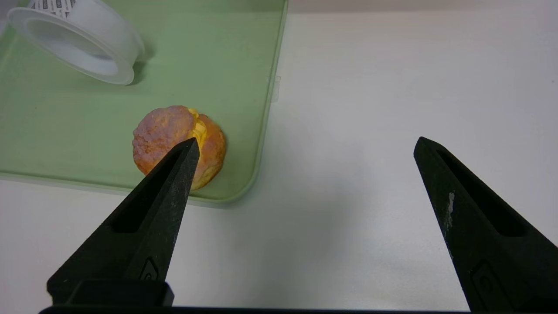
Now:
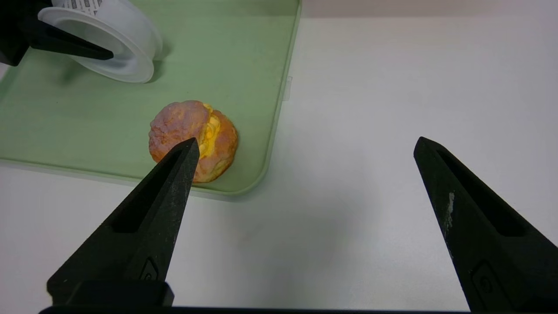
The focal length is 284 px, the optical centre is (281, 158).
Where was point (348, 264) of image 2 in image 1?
[343, 270]
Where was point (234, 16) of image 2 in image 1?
[218, 14]
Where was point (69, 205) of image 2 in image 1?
[53, 217]
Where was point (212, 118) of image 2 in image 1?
[197, 124]
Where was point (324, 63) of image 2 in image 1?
[313, 61]
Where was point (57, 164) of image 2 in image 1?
[38, 174]
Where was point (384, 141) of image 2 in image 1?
[376, 142]
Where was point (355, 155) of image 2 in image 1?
[347, 157]
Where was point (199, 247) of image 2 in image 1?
[190, 257]
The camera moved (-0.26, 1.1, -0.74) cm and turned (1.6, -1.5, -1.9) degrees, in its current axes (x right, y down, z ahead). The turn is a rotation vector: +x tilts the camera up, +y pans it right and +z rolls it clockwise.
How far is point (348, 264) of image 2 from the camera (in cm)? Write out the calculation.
Same point in image 1: (343, 270)
Lens distortion: small
With the camera's turn undone = (343, 270) rotated by (-1.6, 1.5, 1.9) degrees = (348, 282)
Shift in y = 282 - 264 = 18 px
Pixels from centre = 282 - 158 = 124 px
Depth = (focal length × move down - pixels from centre × move ahead) / shift = (284 × 1.1 - 124 × (-0.74)) / 18 = (312.4 - (-91.76)) / 18 = 404.16 / 18 = 22.5 cm
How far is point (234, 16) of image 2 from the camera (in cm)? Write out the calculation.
Same point in image 1: (218, 14)
Lens distortion: small
With the camera's turn undone = (218, 14) rotated by (-1.6, 1.5, 1.9) degrees = (231, 23)
Shift in y = 23 - 16 = 7 px, too small to triangulate
Depth by eye ≈ 34.6 cm
